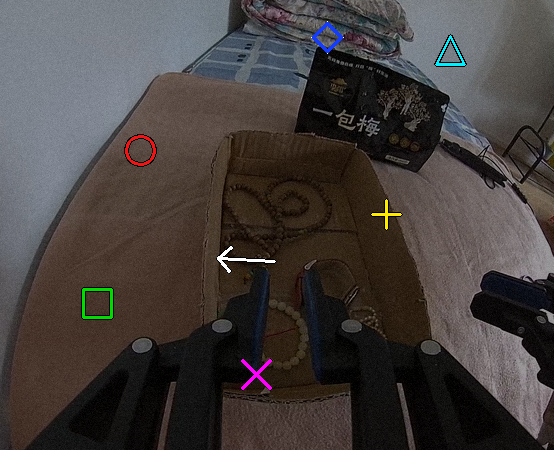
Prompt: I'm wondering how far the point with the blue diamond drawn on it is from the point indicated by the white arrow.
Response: 1058 mm.

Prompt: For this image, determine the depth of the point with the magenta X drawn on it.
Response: 70 mm.

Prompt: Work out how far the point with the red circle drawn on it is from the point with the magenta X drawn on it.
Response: 343 mm.

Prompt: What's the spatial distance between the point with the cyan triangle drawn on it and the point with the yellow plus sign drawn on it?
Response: 1768 mm.

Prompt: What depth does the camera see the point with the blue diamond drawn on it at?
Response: 870 mm.

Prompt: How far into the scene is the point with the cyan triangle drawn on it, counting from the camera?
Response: 1143 mm.

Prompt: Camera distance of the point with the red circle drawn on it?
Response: 319 mm.

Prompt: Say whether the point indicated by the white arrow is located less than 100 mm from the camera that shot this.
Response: Nope.

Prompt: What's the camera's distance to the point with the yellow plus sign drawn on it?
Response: 252 mm.

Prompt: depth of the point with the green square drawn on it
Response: 196 mm.

